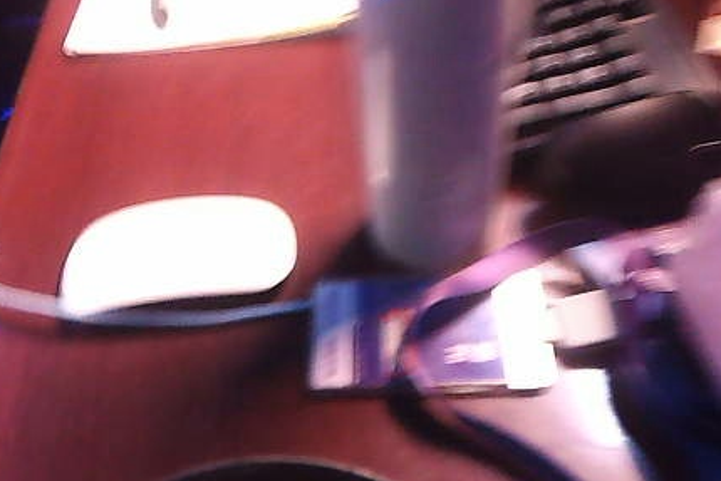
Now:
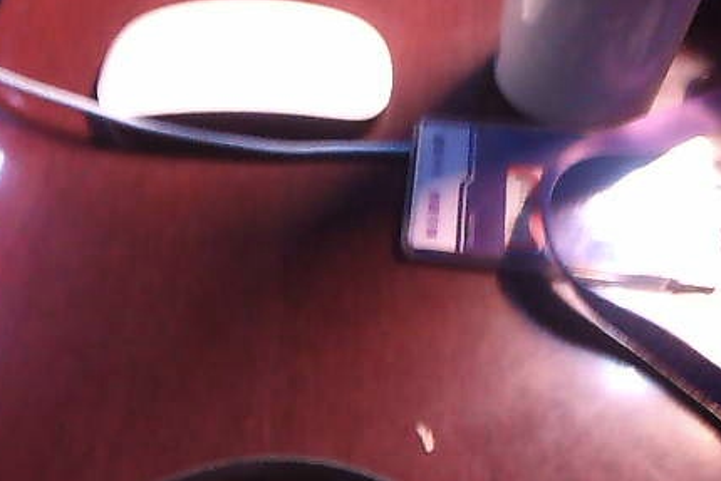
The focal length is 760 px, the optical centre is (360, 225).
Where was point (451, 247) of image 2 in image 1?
[348, 382]
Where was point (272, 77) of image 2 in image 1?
[198, 263]
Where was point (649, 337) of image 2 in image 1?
[499, 436]
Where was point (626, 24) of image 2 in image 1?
[451, 200]
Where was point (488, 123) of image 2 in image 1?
[369, 276]
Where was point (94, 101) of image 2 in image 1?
[60, 299]
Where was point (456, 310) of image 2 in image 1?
[355, 434]
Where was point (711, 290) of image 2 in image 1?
[548, 389]
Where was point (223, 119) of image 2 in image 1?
[164, 303]
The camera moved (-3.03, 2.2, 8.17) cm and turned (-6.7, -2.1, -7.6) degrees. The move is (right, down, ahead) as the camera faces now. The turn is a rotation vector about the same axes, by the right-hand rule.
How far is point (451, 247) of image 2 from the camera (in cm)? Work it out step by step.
Same point in image 1: (348, 382)
Lens distortion: small
Corrected for the turn = (348, 382) rotated by (6.7, 2.1, 7.6) degrees = (361, 290)
Parallax in x = 361 - 451 = -90 px
Pixels from centre = 361 - 360 = 1 px
Depth = (focal length * move right - pixels from centre * move ahead) / parallax = (760 * (-3.03) - 1 * 8.17) / (-90) = (-2302.8 - 8.17) / (-90) = -2310.97 / (-90) = 25.7 cm
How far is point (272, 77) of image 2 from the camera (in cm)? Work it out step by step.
Same point in image 1: (198, 263)
Lens distortion: small
Corrected for the turn = (198, 263) rotated by (6.7, 2.1, 7.6) degrees = (229, 154)
Parallax in y = 154 - 77 = 77 px
Pixels from centre = 154 - 225 = -71 px
Depth = (focal length * move down - pixels from centre * move ahead) / parallax = (760 * 2.2 - (-71) * 8.17) / 77 = (1672 - (-580.07)) / 77 = 2252.07 / 77 = 29.2 cm
